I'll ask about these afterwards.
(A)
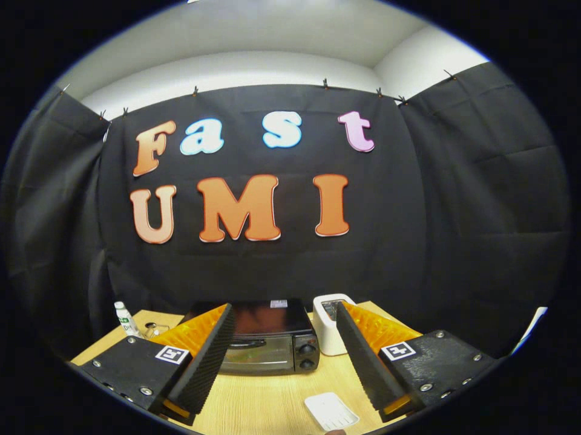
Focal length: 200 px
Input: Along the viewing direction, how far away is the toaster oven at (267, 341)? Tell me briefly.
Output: 316 millimeters from the camera.
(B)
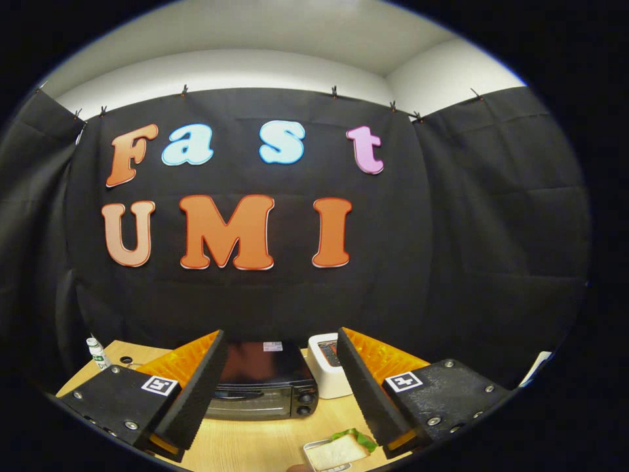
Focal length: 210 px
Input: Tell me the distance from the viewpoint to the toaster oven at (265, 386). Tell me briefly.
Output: Maybe 286 millimeters.
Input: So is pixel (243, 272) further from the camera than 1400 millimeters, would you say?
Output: no
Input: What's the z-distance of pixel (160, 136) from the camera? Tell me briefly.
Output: It's about 665 millimeters away.
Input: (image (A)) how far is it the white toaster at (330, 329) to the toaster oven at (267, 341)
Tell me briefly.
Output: I'd say 179 millimeters.
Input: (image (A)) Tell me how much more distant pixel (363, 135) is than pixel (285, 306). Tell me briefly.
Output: 433 millimeters behind.
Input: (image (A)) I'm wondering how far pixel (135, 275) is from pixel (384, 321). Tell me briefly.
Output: Somewhere around 1147 millimeters.
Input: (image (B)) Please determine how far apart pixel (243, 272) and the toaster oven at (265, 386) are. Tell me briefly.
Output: About 502 millimeters, straight-line.
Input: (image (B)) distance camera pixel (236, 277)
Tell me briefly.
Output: I'd say 720 millimeters.
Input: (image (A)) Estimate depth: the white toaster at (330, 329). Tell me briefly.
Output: 413 millimeters from the camera.
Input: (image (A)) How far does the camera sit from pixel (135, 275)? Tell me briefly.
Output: Estimated at 773 millimeters.
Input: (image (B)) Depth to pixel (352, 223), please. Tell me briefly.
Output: Roughly 852 millimeters from the viewpoint.
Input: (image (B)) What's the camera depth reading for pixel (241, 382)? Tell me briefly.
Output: 292 millimeters from the camera.
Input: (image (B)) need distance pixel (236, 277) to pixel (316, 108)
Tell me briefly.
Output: ~942 millimeters
